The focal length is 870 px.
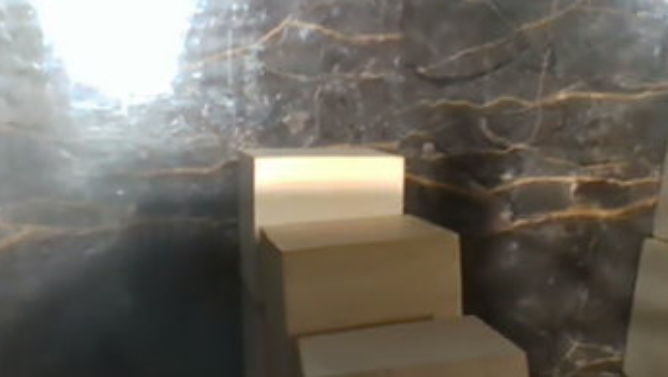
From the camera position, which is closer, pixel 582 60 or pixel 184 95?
pixel 184 95

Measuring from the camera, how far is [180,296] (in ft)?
1.07

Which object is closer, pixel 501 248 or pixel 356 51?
pixel 356 51

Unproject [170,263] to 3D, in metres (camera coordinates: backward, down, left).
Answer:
(-0.325, 0.028, 0.061)

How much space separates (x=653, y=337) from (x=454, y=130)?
0.372 ft

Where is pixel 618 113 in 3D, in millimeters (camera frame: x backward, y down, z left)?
(-358, -29, -112)

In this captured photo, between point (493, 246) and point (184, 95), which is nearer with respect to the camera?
point (184, 95)

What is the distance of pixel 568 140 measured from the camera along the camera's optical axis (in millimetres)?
355

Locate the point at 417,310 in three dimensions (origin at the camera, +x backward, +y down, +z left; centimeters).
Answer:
(-24.0, 3.3, -2.3)

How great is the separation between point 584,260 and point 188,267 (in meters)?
0.16

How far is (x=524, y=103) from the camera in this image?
0.35 meters

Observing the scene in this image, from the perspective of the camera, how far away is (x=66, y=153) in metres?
0.31

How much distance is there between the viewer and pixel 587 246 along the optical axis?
36.2cm

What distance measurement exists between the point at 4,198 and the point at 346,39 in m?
0.14

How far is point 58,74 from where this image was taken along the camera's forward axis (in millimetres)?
309

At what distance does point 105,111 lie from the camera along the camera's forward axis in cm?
31.4

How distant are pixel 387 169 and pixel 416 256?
53 millimetres

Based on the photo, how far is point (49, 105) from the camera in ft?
1.01

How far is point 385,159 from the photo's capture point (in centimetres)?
28.7

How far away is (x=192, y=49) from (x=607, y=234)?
0.18 metres

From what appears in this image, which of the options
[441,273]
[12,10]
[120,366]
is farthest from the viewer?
[120,366]

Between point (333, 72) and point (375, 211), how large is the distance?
7.0cm

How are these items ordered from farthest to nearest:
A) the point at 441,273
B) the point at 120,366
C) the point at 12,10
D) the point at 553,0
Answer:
the point at 553,0 → the point at 120,366 → the point at 12,10 → the point at 441,273
